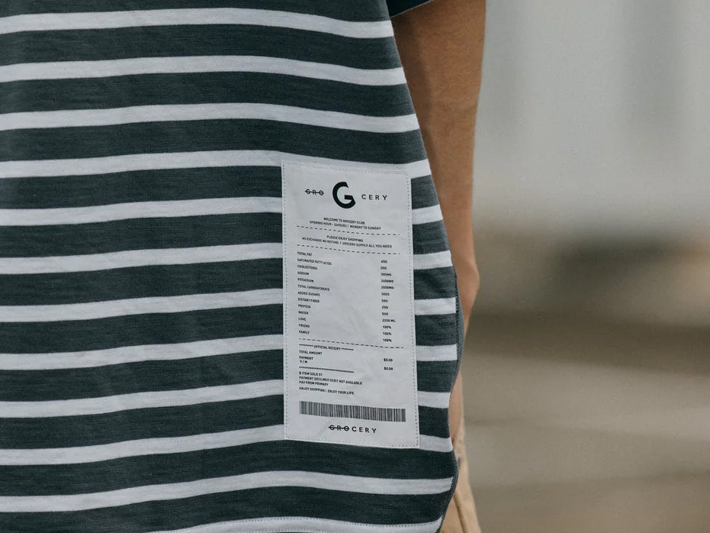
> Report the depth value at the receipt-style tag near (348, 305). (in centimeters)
roughly 101.9 cm
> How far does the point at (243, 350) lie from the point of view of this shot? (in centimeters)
roughly 100.3 cm
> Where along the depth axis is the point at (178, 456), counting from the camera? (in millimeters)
roughly 987 mm
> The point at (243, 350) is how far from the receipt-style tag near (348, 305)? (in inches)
roughly 3.1 in
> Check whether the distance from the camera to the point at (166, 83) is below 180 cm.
yes
